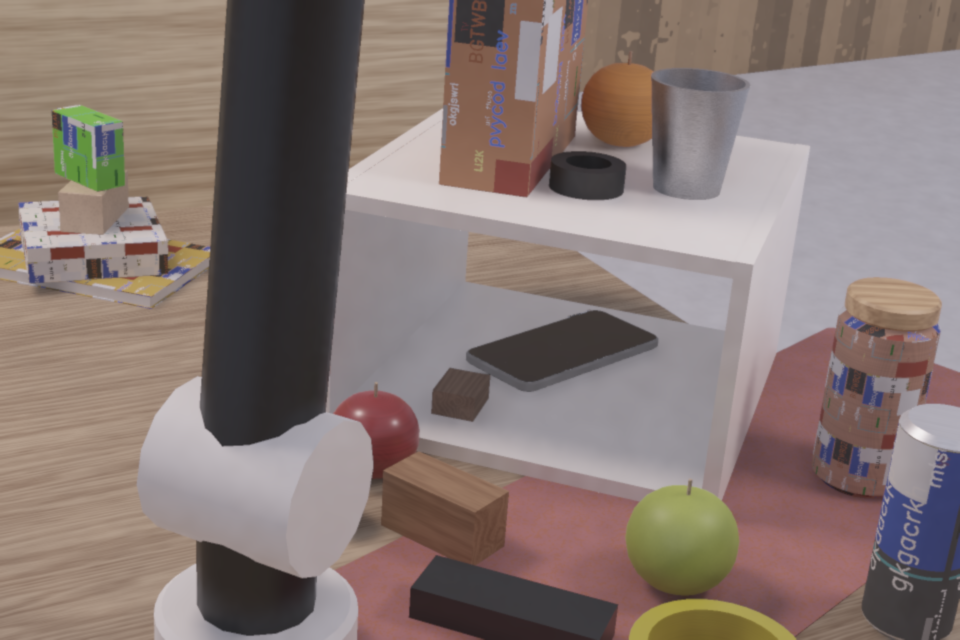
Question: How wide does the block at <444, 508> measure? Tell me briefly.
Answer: Just about 0.051m.

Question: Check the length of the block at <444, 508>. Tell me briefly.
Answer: around 0.082m

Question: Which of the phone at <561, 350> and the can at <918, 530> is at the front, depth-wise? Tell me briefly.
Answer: The can is closest.

